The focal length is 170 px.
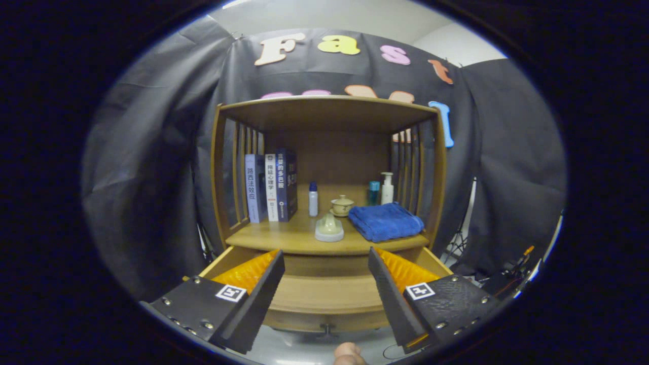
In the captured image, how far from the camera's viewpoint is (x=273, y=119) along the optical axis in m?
0.45

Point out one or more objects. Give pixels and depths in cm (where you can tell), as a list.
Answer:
- folded blue towel (385,222): 39.3 cm
- pale lidded dish (329,229): 40.2 cm
- small tea cup (342,205): 56.6 cm
- drawer (325,294): 31.7 cm
- white pump bottle (387,189): 59.2 cm
- small knob (328,332)

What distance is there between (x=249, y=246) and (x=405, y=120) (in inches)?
22.99

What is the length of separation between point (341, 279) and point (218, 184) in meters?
0.41

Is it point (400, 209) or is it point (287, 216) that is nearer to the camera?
point (400, 209)

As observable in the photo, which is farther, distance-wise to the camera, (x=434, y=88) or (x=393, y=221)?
(x=434, y=88)

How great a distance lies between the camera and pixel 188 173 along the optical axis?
54.5 centimetres

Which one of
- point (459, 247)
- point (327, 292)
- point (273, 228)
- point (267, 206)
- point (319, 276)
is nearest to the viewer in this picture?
point (327, 292)

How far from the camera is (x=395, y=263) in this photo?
10.8 cm

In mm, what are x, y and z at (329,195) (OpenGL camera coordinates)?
(8, -32, -684)

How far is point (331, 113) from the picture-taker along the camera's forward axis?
40.8 cm

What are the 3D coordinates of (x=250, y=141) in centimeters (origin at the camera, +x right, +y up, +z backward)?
(-25.9, 18.2, -49.1)

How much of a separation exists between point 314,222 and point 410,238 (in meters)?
0.30

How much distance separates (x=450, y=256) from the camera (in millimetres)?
1199

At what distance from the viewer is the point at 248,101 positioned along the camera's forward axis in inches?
11.95

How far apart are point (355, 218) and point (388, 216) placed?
3.75 inches

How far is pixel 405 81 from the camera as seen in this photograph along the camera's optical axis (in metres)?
0.64

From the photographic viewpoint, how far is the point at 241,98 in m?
0.62
